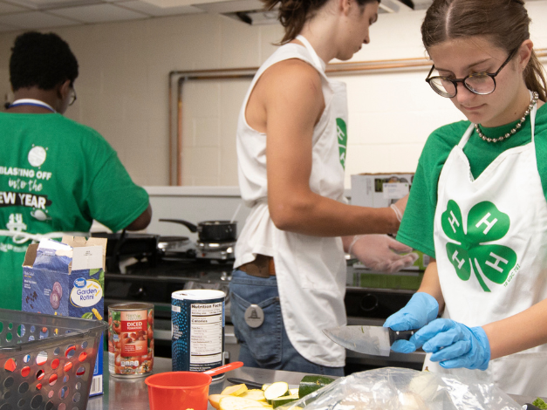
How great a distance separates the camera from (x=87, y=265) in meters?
1.16

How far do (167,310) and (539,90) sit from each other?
1.45m

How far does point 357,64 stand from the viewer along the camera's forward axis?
5.25 meters

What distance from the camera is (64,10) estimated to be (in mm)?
5741

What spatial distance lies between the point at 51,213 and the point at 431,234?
3.30 feet

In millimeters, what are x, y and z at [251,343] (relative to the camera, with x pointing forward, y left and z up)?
(1713, 44, -293)

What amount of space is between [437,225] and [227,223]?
4.69 ft

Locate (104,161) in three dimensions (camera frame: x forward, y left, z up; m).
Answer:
(2.04, 0.42, 0.11)

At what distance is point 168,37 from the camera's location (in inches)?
232

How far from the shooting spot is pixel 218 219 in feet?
10.4

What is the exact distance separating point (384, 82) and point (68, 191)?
355 cm

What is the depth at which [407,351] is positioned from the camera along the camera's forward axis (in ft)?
3.32

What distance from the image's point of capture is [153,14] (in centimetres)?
578

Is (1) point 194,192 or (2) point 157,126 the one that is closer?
(1) point 194,192

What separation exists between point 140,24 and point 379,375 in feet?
17.6

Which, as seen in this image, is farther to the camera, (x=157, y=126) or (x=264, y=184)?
(x=157, y=126)

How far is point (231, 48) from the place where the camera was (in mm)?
5695

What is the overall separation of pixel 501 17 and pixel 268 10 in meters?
0.79

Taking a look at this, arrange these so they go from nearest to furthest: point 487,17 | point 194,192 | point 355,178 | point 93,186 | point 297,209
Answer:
point 487,17 → point 297,209 → point 93,186 → point 355,178 → point 194,192

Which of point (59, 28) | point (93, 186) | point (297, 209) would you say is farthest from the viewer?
point (59, 28)

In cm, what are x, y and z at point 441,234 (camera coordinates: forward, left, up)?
(132, -28, -5)
